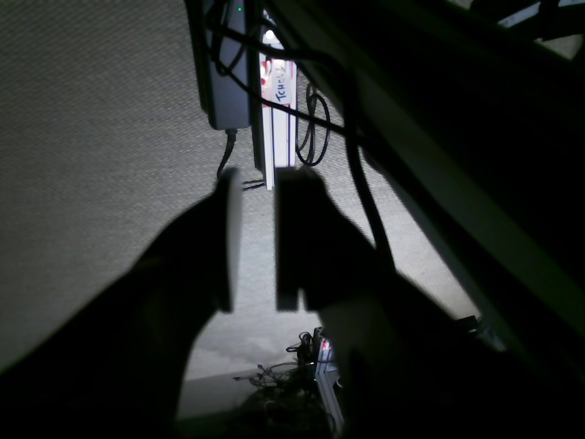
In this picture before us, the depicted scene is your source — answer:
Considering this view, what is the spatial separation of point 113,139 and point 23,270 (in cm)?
47.7

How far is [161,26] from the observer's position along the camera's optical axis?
0.522 m

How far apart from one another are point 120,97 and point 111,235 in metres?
0.358

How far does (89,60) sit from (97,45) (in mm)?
29

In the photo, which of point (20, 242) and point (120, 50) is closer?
point (120, 50)

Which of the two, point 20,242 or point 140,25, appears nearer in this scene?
point 140,25

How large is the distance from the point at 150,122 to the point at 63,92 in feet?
0.492

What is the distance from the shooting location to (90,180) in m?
0.674

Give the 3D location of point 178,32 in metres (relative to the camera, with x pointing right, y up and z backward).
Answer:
(-0.188, 0.307, -0.534)

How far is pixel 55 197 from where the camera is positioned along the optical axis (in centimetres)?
68.5

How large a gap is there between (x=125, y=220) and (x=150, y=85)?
0.341m

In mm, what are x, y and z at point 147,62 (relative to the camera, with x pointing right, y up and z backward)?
(-249, 268, -551)

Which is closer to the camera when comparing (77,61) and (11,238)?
(77,61)

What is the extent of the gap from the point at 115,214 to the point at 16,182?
19.9 centimetres

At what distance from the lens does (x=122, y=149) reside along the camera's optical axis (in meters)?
0.645

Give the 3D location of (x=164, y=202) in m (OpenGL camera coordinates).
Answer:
(-0.299, 0.040, -0.755)

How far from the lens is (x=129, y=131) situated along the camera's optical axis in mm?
623

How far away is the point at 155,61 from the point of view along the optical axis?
1.814ft

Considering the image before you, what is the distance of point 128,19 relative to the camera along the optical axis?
50.5cm

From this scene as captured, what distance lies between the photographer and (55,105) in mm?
562

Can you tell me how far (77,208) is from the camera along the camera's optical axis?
713 mm
